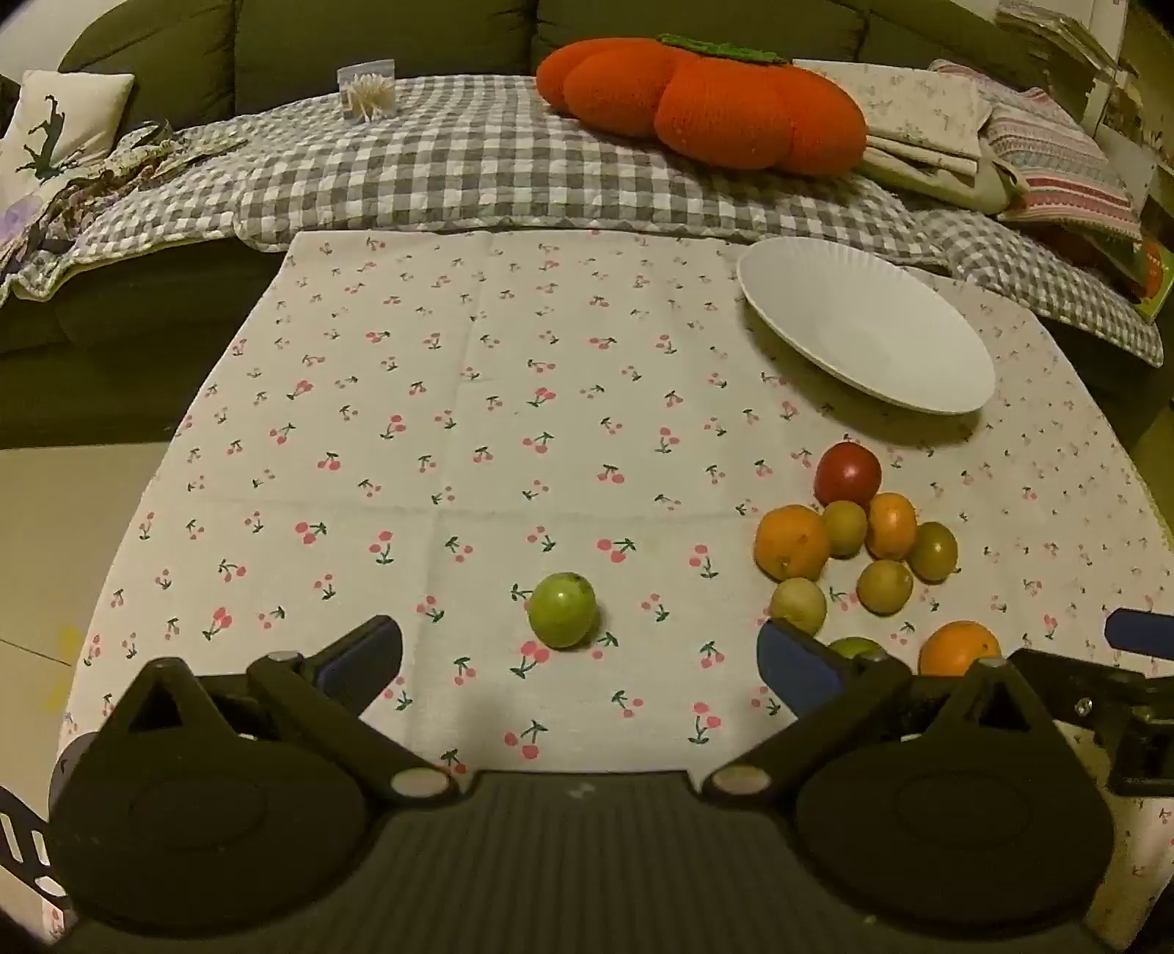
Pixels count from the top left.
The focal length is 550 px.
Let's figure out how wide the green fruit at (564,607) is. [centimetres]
2.7
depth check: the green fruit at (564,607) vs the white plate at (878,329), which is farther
white plate
